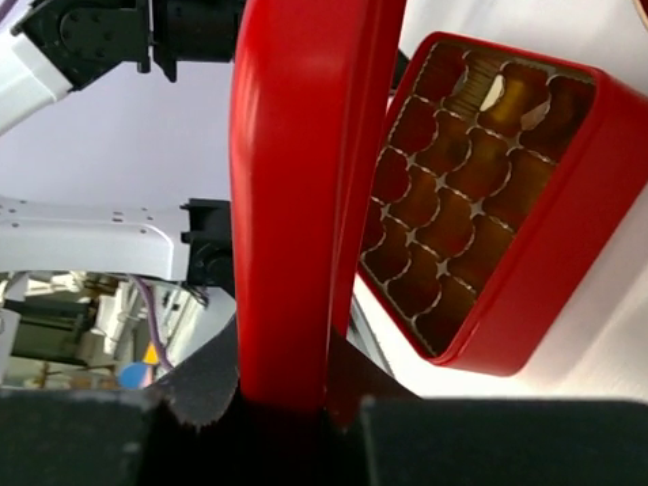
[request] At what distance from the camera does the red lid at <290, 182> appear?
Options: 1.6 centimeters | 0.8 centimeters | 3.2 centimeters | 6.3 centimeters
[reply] 6.3 centimeters
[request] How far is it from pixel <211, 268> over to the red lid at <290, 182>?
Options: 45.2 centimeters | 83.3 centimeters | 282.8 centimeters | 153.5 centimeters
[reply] 45.2 centimeters
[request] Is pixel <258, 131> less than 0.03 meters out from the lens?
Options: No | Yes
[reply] No
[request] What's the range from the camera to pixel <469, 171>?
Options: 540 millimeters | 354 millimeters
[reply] 354 millimeters
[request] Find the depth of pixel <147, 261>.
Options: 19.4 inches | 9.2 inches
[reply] 19.4 inches
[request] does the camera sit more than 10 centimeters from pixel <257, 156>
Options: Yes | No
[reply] No
